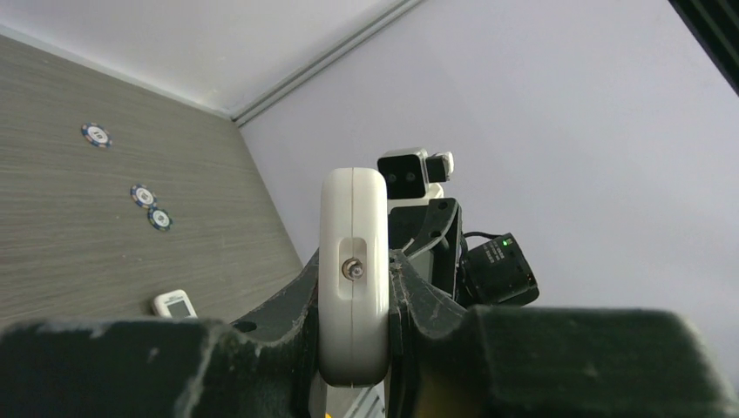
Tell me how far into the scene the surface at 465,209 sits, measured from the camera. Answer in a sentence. The distance between the lens and the surface at 465,209 is 0.83 metres.
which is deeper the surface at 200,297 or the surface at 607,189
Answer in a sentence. Out of the surface at 200,297 and the surface at 607,189, the one further from the camera is the surface at 607,189.
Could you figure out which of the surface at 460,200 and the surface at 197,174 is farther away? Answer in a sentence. Comparing the surface at 197,174 and the surface at 460,200, the more distant object is the surface at 460,200.
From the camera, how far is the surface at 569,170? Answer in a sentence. Measured from the camera, the surface at 569,170 is 0.77 metres away.
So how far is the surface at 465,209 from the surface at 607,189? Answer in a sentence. The straight-line distance between the surface at 465,209 and the surface at 607,189 is 0.28 metres.
